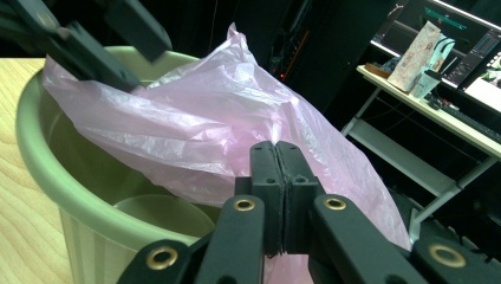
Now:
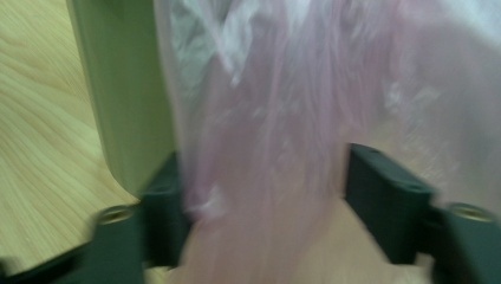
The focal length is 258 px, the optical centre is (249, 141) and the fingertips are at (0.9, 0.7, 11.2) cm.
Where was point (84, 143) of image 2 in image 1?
[55, 256]
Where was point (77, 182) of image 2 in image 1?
out of view
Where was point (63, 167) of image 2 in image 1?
out of view
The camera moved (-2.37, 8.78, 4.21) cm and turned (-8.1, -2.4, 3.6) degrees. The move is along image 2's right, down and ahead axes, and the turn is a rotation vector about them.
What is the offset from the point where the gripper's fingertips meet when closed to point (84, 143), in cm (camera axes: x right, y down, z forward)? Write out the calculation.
Same point in image 1: (55, 256)
Lens distortion: small
Corrected for the turn = (55, 256) rotated by (8.1, 2.4, -3.6) degrees = (87, 223)
Shift in y = 223 - 143 = 80 px
Pixels from centre = 223 - 141 = 82 px
Depth = (focal length * move down - pixels from centre * move ahead) / shift = (258 * 8.78 - 82 * 4.21) / 80 = (2265.24 - 345.22) / 80 = 1920.02 / 80 = 24.0 cm
Right of the camera: about -15.5 cm
Down from the camera: about 0.2 cm
From the fingertips = (right, down, depth) - fingertips = (-15.5, 0.2, 24.0) - (0.9, 0.7, 11.2) = (-16.4, -0.5, 12.8) cm
Between the fingers? no
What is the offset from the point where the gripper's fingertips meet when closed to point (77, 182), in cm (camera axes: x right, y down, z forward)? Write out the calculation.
Same point in image 1: out of view, so can't triangulate
Depth: about 20.9 cm
Right of the camera: about -14.1 cm
Down from the camera: about 3.3 cm
From the fingertips = (right, down, depth) - fingertips = (-14.1, 3.3, 20.9) - (0.9, 0.7, 11.2) = (-15.0, 2.6, 9.7) cm
Between the fingers? no
